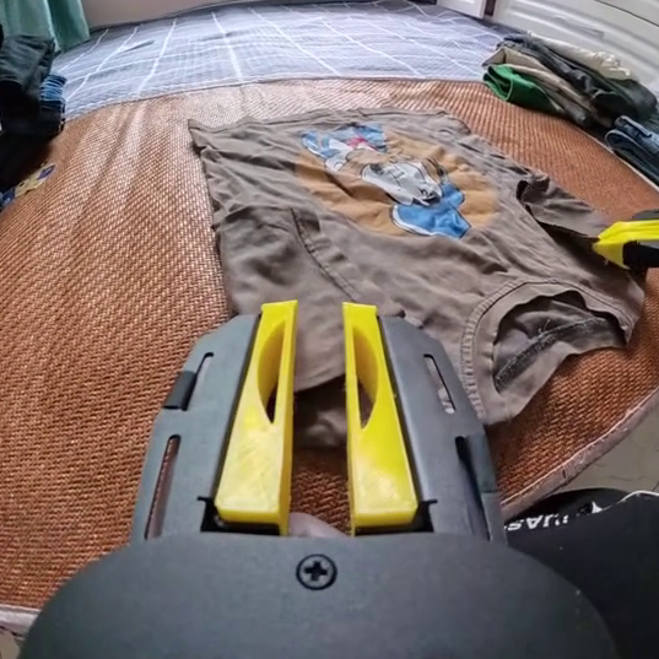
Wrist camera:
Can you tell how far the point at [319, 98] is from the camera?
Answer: 61.4 in
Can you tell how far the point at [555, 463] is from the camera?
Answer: 24.1 in
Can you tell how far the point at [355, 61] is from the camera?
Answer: 83.6 in
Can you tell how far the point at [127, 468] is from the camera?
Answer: 20.7 in
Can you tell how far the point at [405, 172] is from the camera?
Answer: 44.0 in
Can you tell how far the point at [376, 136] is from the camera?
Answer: 50.6 in
